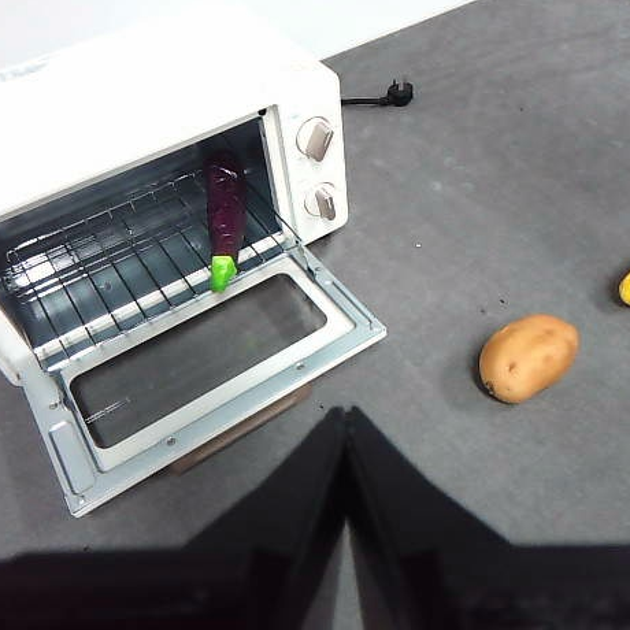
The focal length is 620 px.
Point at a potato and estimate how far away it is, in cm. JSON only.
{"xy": [530, 352], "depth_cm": 51.9}
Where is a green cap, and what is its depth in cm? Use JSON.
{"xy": [222, 266], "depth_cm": 53.8}
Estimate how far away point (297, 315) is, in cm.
63.1
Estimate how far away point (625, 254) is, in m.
0.659
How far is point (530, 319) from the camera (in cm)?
54.2
